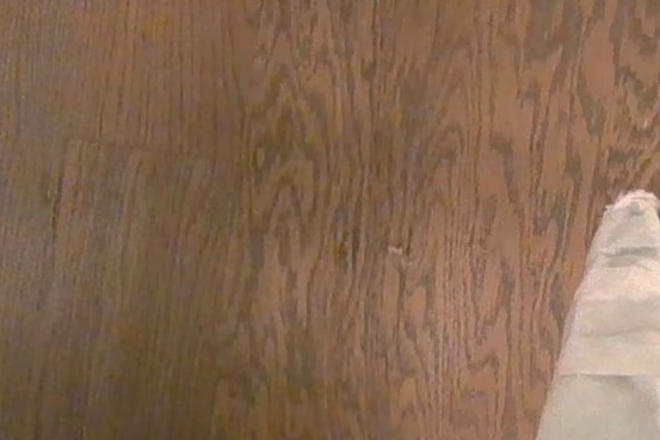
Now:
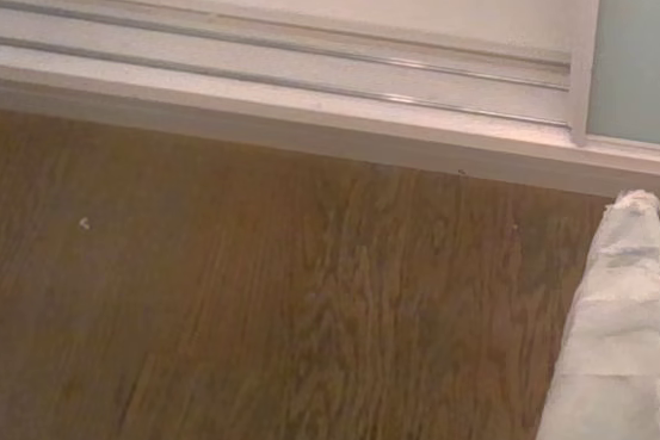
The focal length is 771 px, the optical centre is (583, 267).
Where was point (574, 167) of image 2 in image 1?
out of view
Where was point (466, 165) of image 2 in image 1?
out of view
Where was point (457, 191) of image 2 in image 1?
out of view
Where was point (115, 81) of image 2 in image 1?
out of view
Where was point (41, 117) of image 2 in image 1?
out of view
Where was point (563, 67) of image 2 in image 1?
out of view
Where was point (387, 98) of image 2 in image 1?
out of view
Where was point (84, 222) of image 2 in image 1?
out of view
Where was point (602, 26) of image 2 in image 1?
out of view
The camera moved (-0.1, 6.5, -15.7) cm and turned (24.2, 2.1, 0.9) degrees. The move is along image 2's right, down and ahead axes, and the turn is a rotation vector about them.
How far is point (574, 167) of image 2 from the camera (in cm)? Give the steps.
Same point in image 1: out of view, so can't triangulate
Depth ~ 71.8 cm
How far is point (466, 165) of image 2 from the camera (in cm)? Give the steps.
Same point in image 1: out of view, so can't triangulate
Depth ~ 74.2 cm
